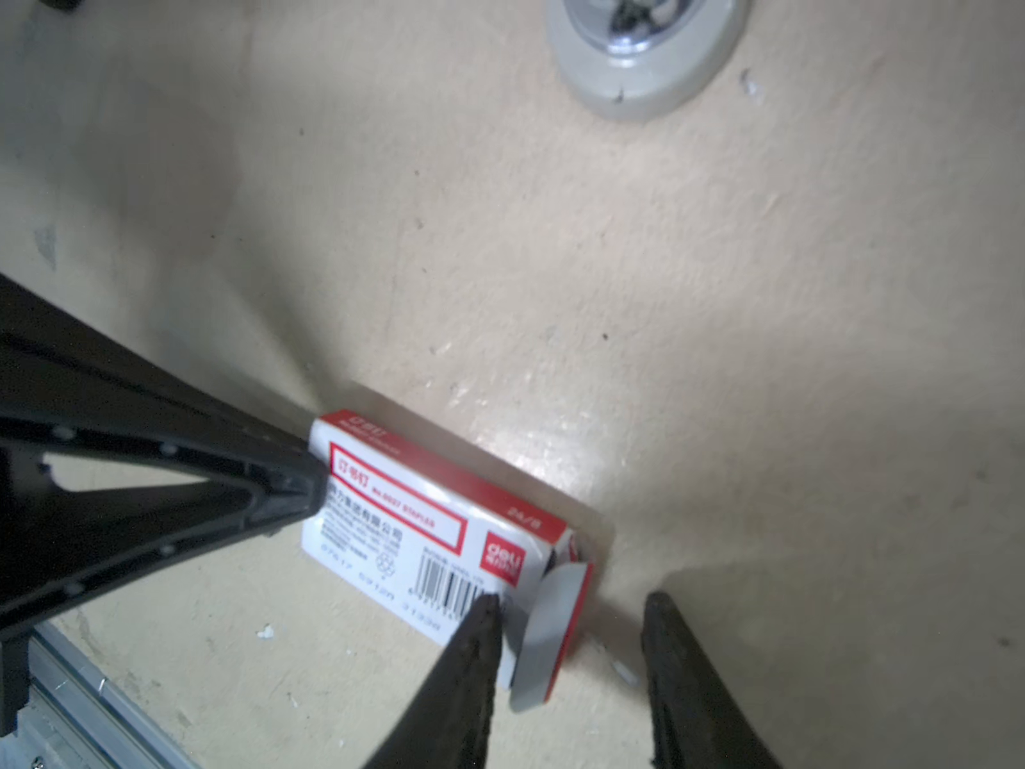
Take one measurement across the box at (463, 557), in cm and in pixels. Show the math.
Real size ≈ 8.0 cm
Endpoints: (309, 440), (570, 639)
Apparent size = √((570 − 309)² + (639 − 440)²) = 328 px
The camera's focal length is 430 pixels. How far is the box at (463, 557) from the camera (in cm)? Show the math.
Depth = focal length × real size ÷ apparent size = 430 × 8.0 ÷ 328 = 10.5 cm
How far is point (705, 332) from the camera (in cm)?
8.6
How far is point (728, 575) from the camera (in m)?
0.091
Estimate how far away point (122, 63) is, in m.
0.140
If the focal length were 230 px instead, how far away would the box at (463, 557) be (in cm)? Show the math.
Depth = focal length × real size ÷ apparent size = 230 × 8.0 ÷ 328 = 5.6 cm
